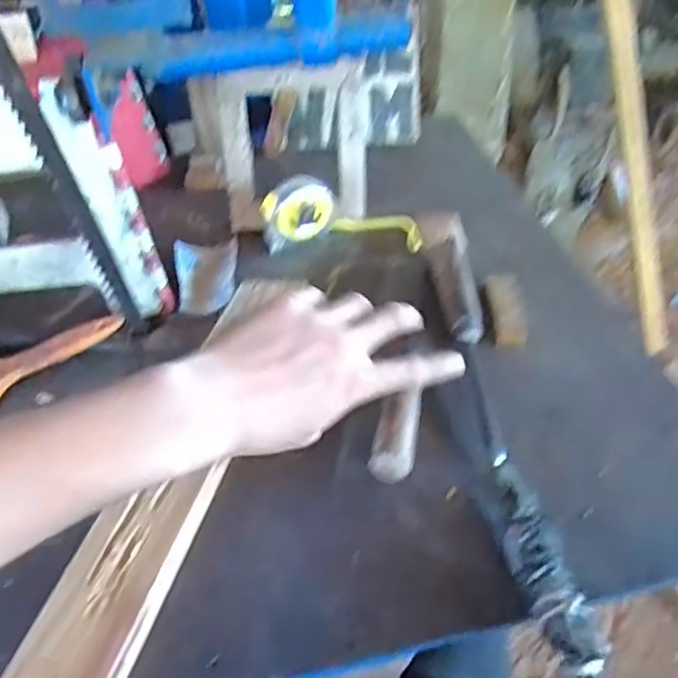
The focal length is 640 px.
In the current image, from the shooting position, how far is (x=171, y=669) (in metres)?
0.373

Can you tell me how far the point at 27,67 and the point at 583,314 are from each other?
20.12 inches

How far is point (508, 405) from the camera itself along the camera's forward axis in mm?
494

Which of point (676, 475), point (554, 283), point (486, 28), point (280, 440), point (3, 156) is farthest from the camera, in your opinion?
point (486, 28)

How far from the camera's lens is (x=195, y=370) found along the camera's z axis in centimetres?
32.2

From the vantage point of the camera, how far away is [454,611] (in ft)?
1.290

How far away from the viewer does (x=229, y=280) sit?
0.613m

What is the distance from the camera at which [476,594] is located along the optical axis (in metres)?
0.398

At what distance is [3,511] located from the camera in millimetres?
269

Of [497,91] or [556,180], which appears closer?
[497,91]

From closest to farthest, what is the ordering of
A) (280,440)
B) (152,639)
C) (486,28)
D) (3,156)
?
(280,440) → (152,639) → (3,156) → (486,28)

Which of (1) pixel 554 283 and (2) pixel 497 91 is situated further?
(2) pixel 497 91

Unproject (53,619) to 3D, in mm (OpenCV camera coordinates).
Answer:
(-167, 164, 372)

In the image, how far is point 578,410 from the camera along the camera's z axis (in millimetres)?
492

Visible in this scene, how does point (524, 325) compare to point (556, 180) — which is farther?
point (556, 180)

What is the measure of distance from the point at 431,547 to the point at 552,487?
0.098 meters

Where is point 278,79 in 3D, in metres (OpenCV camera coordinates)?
(-0.059, -0.253, 0.619)

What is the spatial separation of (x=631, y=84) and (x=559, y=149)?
0.932ft

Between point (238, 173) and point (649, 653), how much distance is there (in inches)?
40.51

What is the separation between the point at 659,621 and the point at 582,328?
2.664 feet

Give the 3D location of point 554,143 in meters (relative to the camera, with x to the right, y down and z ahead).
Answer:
(0.505, -0.458, 1.490)

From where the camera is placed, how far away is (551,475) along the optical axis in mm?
454

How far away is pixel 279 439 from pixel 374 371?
2.90 inches
